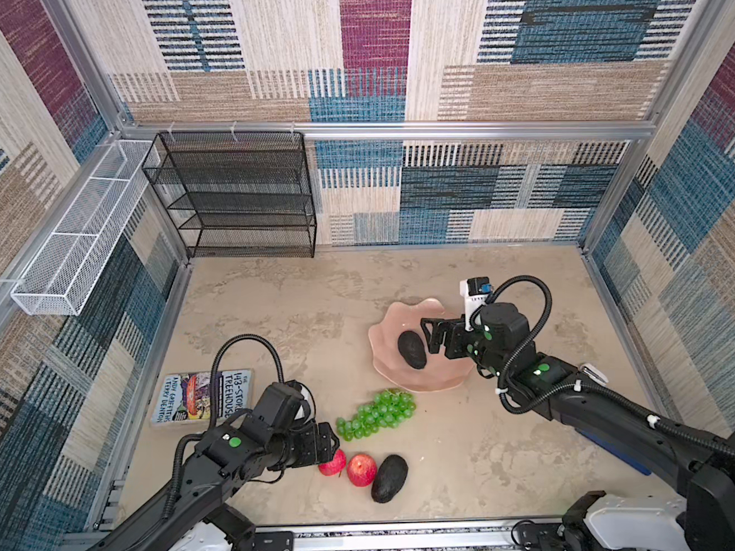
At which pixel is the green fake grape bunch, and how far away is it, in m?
(387, 409), 0.863 m
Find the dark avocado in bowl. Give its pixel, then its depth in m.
(411, 345), 0.948 m
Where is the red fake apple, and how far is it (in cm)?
(362, 469), 79.5 cm
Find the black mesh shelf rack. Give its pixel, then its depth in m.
(225, 198), 1.138 m
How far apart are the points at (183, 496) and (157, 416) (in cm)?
44.5
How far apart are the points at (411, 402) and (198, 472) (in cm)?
48.3
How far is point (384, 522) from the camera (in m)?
0.800
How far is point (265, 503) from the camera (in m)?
0.808
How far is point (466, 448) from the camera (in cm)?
87.0
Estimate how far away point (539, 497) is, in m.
0.811
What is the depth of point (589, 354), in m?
1.008
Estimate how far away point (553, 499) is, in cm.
80.7
